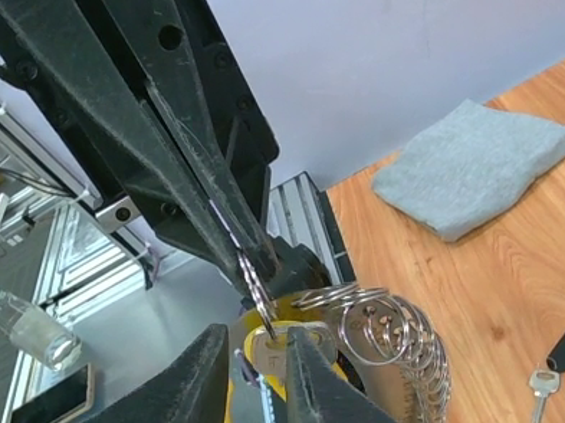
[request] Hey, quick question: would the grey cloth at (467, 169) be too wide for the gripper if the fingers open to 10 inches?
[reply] nope
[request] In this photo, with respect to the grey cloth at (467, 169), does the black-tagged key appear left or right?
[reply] right
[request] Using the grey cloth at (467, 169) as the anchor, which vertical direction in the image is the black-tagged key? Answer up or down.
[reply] down
